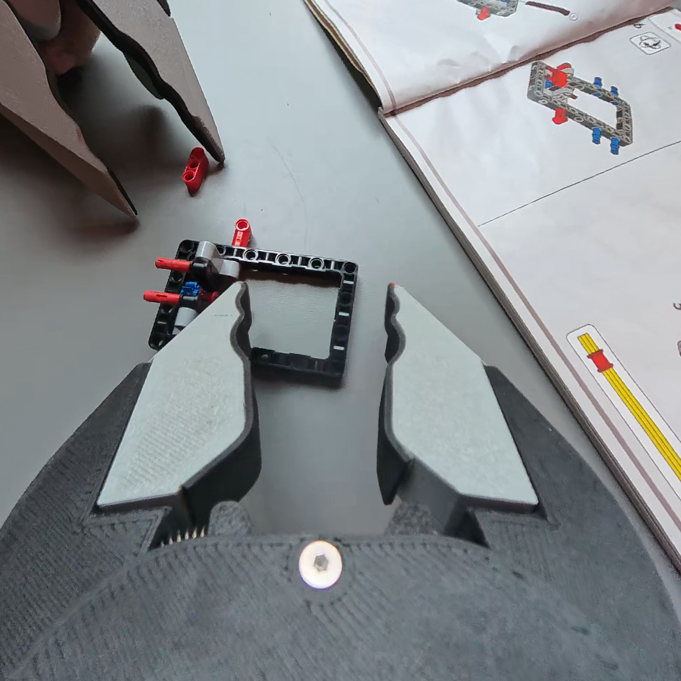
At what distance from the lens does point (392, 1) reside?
0.220 meters

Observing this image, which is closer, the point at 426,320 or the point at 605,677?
the point at 605,677

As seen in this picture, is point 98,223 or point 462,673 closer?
point 462,673

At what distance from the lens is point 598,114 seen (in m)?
0.191

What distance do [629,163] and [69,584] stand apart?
0.258 metres

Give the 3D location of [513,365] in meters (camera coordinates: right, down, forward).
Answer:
(0.075, 0.010, 0.162)

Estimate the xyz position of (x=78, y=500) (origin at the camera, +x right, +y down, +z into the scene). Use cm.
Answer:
(-4.5, 2.7, 6.0)

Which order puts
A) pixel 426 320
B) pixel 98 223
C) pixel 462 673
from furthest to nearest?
1. pixel 98 223
2. pixel 426 320
3. pixel 462 673

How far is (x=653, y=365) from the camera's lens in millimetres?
156

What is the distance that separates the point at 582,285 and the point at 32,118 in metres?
0.252

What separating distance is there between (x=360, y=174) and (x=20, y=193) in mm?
195

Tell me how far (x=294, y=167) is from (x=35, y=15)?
0.465ft

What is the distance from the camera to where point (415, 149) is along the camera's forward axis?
187 millimetres

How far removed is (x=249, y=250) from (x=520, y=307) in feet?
0.417

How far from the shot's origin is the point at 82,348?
0.164m

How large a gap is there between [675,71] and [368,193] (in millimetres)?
183

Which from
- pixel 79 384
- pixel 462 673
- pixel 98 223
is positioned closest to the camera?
pixel 462 673

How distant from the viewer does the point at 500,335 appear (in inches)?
6.53

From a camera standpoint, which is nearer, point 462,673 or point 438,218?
point 462,673

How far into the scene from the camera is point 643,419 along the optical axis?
5.91 inches

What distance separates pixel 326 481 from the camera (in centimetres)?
14.9

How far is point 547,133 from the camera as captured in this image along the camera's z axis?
0.189 m

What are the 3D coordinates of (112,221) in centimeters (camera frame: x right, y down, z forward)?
(-12.5, -6.6, 18.3)
